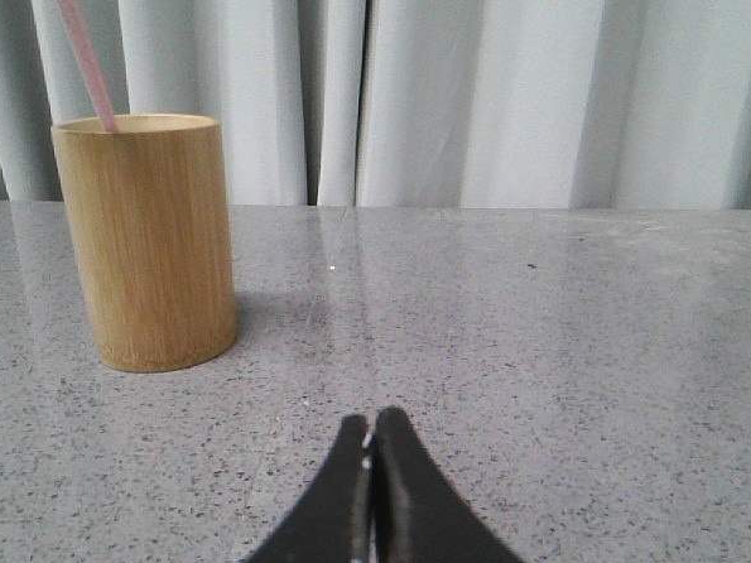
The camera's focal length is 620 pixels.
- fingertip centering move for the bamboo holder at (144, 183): 11.4 cm left and 1.2 cm up
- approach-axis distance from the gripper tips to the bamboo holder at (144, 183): 20.1 cm
